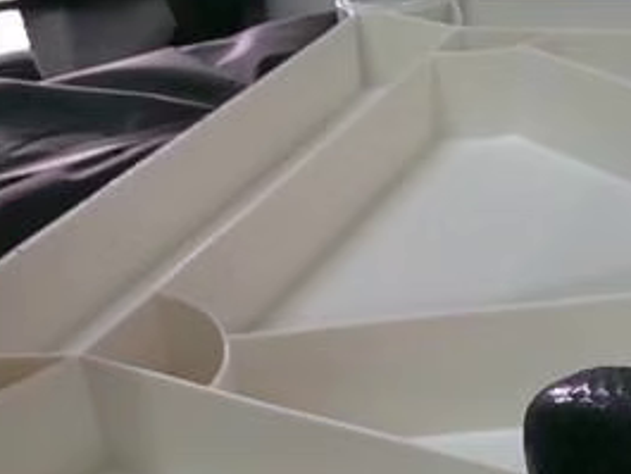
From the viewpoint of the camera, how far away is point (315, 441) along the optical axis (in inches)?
7.48

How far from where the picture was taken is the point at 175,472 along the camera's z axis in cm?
20.7

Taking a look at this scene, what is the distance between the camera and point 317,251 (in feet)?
0.96

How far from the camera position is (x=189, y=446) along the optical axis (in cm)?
20.4

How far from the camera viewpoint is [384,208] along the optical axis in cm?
32.0

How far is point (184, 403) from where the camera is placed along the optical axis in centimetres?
20.2

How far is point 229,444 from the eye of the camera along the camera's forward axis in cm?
19.9

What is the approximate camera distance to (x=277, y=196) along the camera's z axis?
11.24 inches
